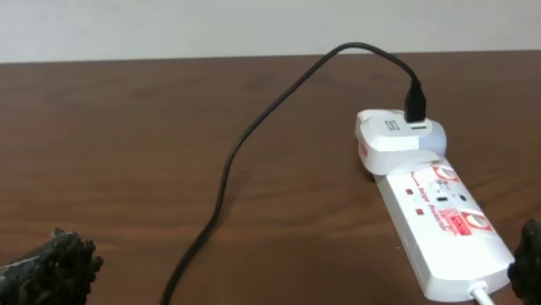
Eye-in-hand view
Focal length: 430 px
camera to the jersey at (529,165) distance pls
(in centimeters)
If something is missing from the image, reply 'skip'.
skip

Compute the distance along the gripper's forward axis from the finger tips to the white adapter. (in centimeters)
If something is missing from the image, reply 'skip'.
Approx. 23.7 cm.

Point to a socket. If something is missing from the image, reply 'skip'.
(440,221)

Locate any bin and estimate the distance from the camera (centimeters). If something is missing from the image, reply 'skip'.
skip

